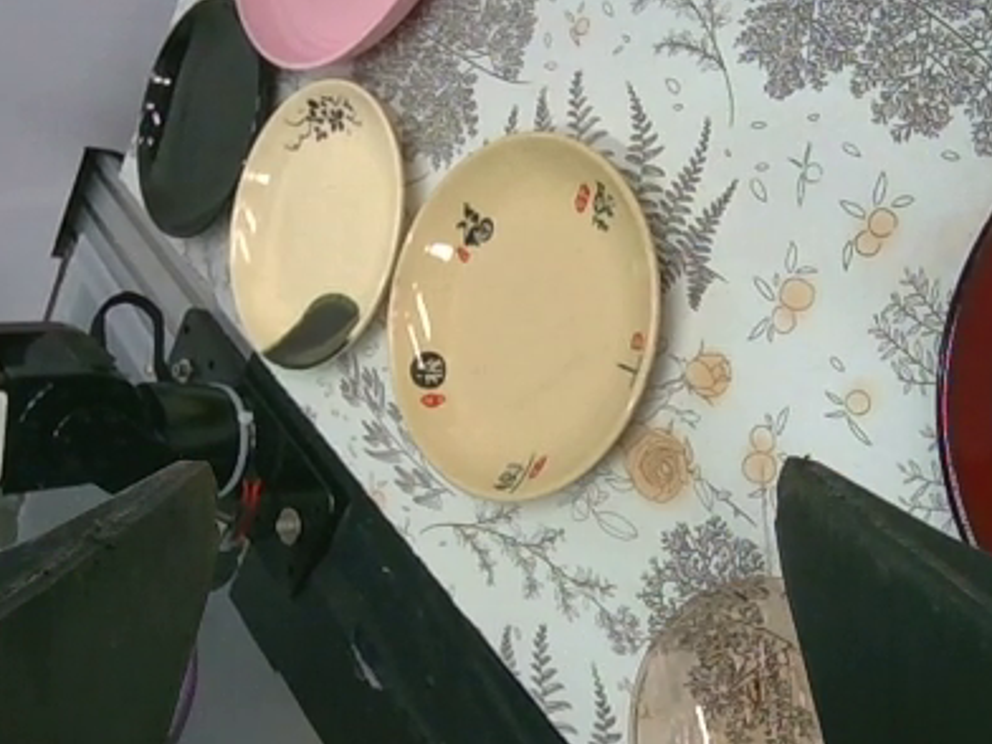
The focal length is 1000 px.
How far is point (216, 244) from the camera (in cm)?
61.4
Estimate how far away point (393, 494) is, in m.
0.477
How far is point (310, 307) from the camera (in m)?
0.531
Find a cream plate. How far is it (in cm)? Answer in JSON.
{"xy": [530, 282], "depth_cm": 42.2}
